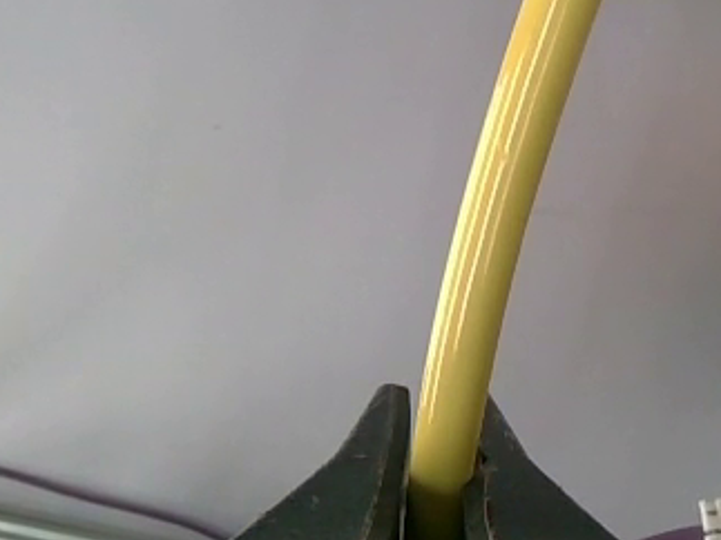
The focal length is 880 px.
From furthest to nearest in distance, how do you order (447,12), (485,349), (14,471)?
(14,471), (447,12), (485,349)

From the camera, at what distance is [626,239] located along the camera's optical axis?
2.599 feet

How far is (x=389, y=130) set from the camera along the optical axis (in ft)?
2.573

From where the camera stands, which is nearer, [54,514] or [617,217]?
[617,217]

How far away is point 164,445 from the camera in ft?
2.893

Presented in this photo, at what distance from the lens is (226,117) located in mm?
793

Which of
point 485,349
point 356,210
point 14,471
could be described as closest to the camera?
point 485,349

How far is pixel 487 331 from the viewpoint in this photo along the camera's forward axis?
0.091 m

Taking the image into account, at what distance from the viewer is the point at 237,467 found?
2.896 feet

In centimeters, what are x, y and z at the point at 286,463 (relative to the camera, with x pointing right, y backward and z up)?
(-7.1, -87.9, -19.2)

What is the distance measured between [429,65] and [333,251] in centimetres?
18.9

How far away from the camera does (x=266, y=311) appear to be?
33.05 inches

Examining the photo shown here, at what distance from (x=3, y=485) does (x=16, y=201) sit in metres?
0.289

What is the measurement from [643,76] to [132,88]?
45.0cm

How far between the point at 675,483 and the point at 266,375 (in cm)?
42.2

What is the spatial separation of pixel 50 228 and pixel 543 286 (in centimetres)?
45.7

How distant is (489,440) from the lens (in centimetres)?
11.0

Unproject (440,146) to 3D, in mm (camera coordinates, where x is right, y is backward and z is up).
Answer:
(73, -784, 111)

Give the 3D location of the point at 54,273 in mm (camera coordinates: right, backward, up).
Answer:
(-280, -844, -3)

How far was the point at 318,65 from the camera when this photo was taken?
0.774 metres

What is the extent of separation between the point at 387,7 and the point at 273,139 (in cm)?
15.3

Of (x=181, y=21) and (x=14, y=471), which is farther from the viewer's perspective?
(x=14, y=471)

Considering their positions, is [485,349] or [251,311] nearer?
[485,349]
